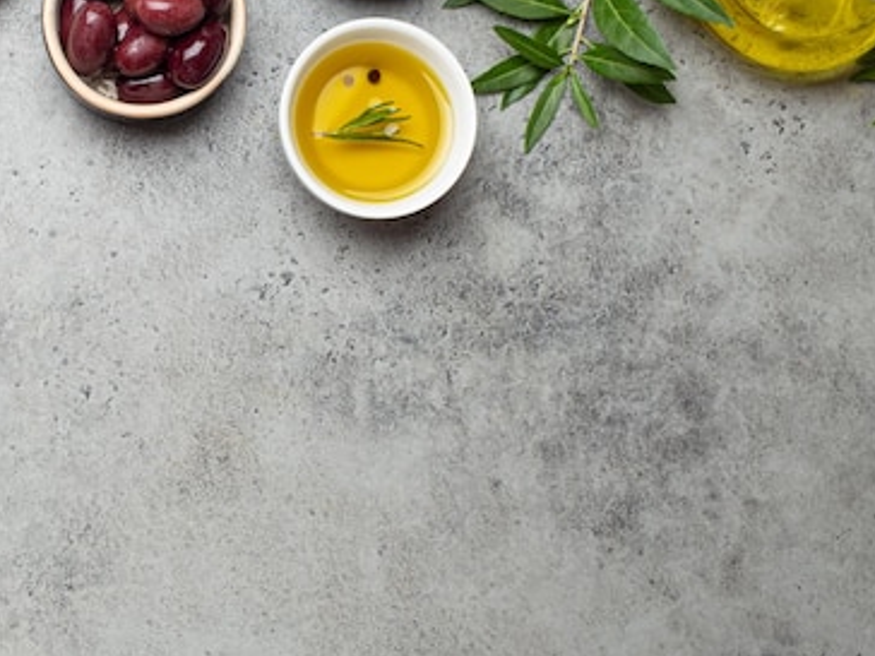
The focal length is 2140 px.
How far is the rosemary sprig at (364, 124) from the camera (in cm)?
90.5
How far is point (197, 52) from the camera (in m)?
0.889
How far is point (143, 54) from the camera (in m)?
0.886
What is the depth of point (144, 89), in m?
0.898
